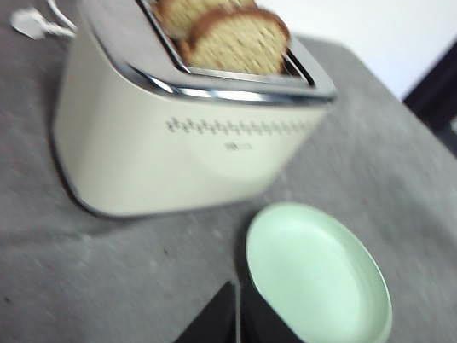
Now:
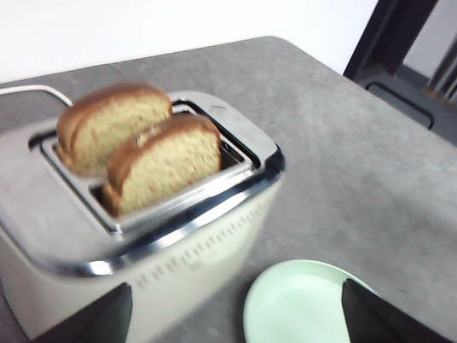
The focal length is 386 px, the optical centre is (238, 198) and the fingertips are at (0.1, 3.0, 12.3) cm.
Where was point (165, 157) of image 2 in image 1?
[240, 35]
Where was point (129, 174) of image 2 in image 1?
[206, 32]
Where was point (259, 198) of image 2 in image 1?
[304, 111]
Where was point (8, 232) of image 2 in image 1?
[97, 34]
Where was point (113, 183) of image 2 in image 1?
[191, 38]
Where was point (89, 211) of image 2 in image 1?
[166, 50]
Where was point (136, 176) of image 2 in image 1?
[211, 39]
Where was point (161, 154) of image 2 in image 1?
[239, 29]
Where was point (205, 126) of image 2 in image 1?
[280, 25]
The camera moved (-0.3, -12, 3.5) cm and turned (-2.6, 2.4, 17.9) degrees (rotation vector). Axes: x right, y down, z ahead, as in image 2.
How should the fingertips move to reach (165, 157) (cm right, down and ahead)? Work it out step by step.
Same point in image 1: (240, 35)
Lens distortion: small
Without the rotation = (240, 35) rotated by (2.6, -2.4, -17.9) degrees = (170, 24)
Disparity in y = 24 - 157 = -133 px
Pixels from centre = 24 - 198 = -174 px
Depth = (focal length * move down - pixels from centre * move ahead) / disparity = (386 * (-12) - (-174) * 3.5) / (-133) = (-4632 - (-609)) / (-133) = -4023 / (-133) = 30.2 cm
Right of the camera = (x - centre x) * depth / focal length = (165 - 238) * 30.2 / 386 = -5.7 cm
Down from the camera = (y - centre y) * depth / focal length = (157 - 198) * 30.2 / 386 = -3.2 cm
Offset = (right, down, depth) - fingertips = (-5.7, -3.2, 30.2) - (0.1, 3.0, 12.3) = (-5.8, -6.2, 17.9) cm
Is that point where the fingertips would close? no
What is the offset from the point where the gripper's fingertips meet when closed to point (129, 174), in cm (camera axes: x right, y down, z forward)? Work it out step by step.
Same point in image 1: (206, 32)
Lens distortion: small
Without the rotation = (206, 32) rotated by (2.6, -2.4, -17.9) degrees = (135, 31)
Disparity in y = 31 - 174 = -143 px
Pixels from centre = 31 - 198 = -167 px
Depth = (focal length * move down - pixels from centre * move ahead) / disparity = (386 * (-12) - (-167) * 3.5) / (-143) = (-4632 - (-584.5)) / (-143) = -4047.5 / (-143) = 28.3 cm
Right of the camera = (x - centre x) * depth / focal length = (129 - 238) * 28.3 / 386 = -8.0 cm
Down from the camera = (y - centre y) * depth / focal length = (174 - 198) * 28.3 / 386 = -1.8 cm
Offset = (right, down, depth) - fingertips = (-8.0, -1.8, 28.3) - (0.1, 3.0, 12.3) = (-8.1, -4.8, 16.0) cm
Is that point where the fingertips would close? no
